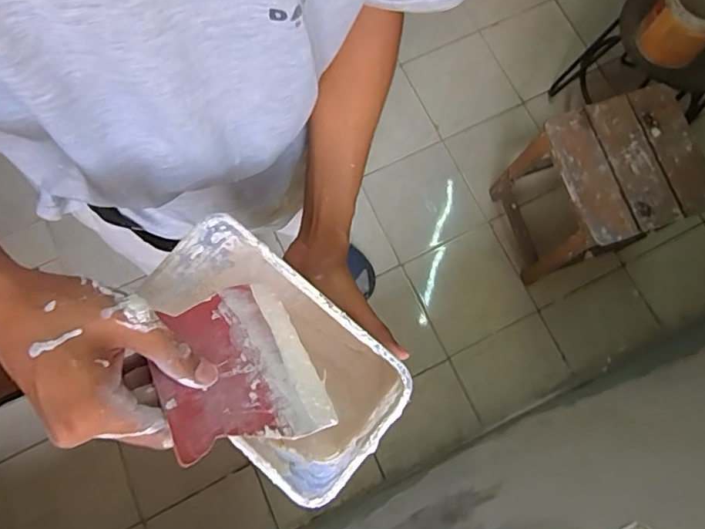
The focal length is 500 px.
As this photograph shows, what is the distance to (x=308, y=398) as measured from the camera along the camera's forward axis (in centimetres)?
36.9

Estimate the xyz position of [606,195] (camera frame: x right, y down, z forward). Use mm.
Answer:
(542, -147, 1012)

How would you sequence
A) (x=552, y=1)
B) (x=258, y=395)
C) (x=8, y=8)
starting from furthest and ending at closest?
(x=552, y=1) → (x=258, y=395) → (x=8, y=8)

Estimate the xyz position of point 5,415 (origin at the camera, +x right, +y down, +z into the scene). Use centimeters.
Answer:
(-97.8, 41.6, 157.5)

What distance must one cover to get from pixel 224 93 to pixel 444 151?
1.354 m

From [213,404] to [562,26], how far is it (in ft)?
5.736

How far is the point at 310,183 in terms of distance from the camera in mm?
481

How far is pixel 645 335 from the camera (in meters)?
1.471

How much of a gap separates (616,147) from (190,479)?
1.421 meters

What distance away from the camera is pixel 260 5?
0.261 metres

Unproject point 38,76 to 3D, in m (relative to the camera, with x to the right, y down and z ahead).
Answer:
(-0.157, -0.095, 0.257)

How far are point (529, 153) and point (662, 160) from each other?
28.8 cm

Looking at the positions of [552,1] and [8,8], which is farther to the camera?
[552,1]

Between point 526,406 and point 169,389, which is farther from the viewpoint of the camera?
point 526,406

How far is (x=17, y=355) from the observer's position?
0.963 ft

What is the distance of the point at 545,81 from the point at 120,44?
1.638 m

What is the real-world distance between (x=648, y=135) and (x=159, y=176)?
40.89 inches

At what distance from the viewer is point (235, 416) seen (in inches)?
13.31

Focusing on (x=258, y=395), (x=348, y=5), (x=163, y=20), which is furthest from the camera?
(x=258, y=395)

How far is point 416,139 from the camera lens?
5.290 feet

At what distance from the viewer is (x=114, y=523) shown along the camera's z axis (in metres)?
1.490

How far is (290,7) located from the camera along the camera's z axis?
26.6cm

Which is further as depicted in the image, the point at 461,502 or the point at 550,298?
the point at 550,298
